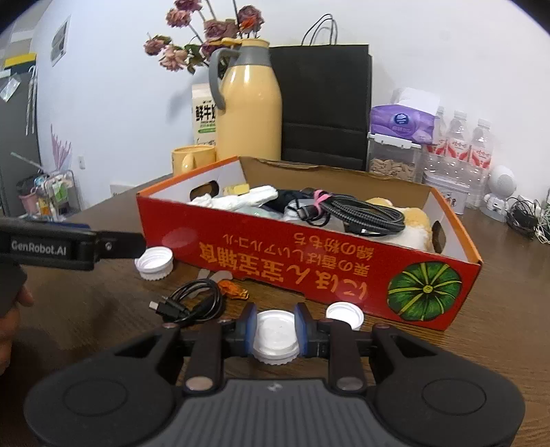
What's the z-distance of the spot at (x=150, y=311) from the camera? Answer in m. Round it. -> 0.20
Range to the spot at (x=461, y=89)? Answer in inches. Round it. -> 16
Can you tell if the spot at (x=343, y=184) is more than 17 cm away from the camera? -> Yes.
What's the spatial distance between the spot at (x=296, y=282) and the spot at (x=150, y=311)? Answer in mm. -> 129
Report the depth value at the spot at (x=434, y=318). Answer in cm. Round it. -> 17
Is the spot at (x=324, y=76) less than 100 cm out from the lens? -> Yes.
